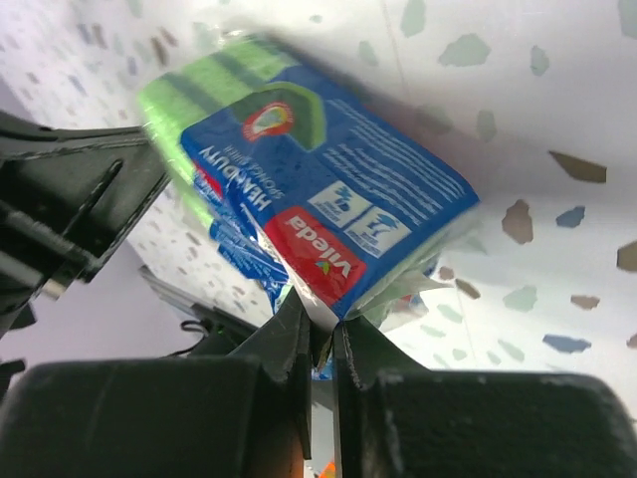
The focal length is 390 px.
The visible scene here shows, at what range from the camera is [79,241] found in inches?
7.88

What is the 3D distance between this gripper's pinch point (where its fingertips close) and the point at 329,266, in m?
0.043

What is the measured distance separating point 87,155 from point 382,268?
0.162 meters

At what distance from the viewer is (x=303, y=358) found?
0.259 feet

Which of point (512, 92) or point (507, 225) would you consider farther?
point (507, 225)

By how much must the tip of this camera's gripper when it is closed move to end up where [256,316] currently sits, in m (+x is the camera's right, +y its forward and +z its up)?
(-0.079, 0.301, -0.064)

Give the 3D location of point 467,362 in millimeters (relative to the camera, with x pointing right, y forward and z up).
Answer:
(85, 235, -71)

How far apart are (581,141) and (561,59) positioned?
2.6 centimetres

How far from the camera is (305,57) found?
6.62 inches

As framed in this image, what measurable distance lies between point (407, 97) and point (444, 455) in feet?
0.464

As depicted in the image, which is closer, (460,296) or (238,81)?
(238,81)

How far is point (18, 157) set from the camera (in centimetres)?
18.0

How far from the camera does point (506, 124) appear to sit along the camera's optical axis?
131mm

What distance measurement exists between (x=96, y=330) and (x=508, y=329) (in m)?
0.702

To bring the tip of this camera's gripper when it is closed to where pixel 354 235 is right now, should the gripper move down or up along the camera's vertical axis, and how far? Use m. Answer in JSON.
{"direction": "up", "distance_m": 0.021}

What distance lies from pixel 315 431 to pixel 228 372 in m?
0.644

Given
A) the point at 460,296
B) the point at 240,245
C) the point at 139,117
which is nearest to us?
the point at 240,245

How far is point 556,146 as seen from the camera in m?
0.125

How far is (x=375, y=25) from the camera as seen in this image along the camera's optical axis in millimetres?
138

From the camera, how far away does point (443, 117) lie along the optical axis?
0.474ft

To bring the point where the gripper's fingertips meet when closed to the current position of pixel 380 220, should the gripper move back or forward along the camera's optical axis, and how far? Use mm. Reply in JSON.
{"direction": "back", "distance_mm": 33}

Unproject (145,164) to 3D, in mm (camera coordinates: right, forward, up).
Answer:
(-91, 196, 40)

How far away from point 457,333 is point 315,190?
0.144 metres

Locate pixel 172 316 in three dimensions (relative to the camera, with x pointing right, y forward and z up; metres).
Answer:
(-0.309, 0.784, -0.143)

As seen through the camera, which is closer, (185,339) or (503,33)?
(503,33)

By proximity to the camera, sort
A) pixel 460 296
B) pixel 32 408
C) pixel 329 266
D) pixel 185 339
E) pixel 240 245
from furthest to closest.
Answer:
pixel 185 339
pixel 460 296
pixel 240 245
pixel 329 266
pixel 32 408

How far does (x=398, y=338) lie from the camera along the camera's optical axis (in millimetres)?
268
